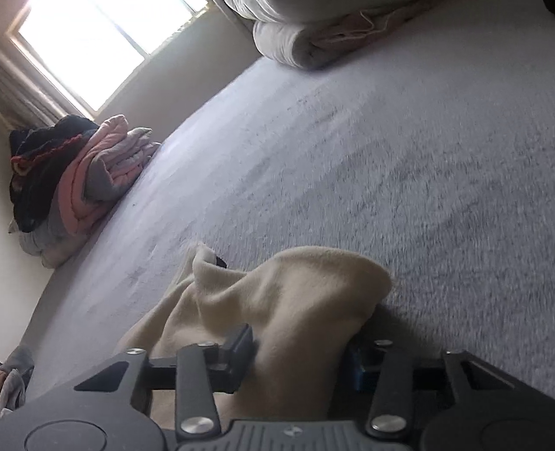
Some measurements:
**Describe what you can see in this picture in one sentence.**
A crumpled beige cloth lies on a wide grey fabric surface in front of dark gripper fingers, with folded or rolled fabrics further back and a bright window at the upper left.

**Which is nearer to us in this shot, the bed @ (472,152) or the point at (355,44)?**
The bed @ (472,152)

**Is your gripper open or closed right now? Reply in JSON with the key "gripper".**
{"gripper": "open"}

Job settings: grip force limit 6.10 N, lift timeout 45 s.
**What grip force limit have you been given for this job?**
6.10 N

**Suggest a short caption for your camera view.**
Gripper reaching for crumpled beige cloth

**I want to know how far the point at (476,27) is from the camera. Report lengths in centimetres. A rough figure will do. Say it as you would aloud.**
Twenty-eight centimetres

